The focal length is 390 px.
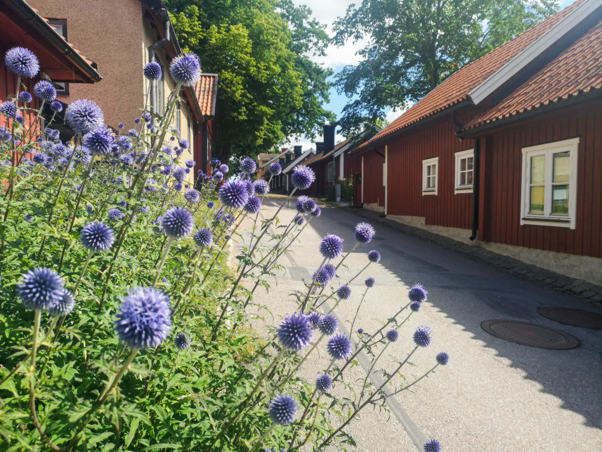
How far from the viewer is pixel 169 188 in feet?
13.6

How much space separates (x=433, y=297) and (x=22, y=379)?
6.01 metres

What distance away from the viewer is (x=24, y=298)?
54.7 inches

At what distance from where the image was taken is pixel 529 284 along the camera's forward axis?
771cm

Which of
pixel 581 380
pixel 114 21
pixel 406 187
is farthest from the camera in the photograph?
pixel 406 187

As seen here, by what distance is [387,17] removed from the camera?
23891 millimetres

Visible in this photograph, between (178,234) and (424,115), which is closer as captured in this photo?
(178,234)

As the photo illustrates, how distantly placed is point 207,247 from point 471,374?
3.29m

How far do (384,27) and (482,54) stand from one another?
19.8 ft

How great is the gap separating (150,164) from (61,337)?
3.75 ft

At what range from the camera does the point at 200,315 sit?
222 centimetres

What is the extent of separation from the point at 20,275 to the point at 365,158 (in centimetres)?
2109

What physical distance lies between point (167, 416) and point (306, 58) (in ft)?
117

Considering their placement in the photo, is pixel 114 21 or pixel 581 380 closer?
pixel 581 380

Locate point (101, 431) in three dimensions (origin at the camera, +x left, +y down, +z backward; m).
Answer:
(0.93, 0.96, -1.84)

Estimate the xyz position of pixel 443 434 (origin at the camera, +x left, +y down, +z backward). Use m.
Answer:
(-1.13, 1.65, -3.13)

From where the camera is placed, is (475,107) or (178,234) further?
(475,107)

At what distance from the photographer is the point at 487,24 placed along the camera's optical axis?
75.9 feet

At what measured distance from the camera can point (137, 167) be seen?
3.28 meters

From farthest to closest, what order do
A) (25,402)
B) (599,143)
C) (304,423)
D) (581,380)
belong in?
1. (599,143)
2. (581,380)
3. (304,423)
4. (25,402)

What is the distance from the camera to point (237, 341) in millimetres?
2816

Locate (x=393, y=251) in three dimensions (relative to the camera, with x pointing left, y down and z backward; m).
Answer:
(-2.39, 0.67, -10.22)

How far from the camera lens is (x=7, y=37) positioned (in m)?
5.45
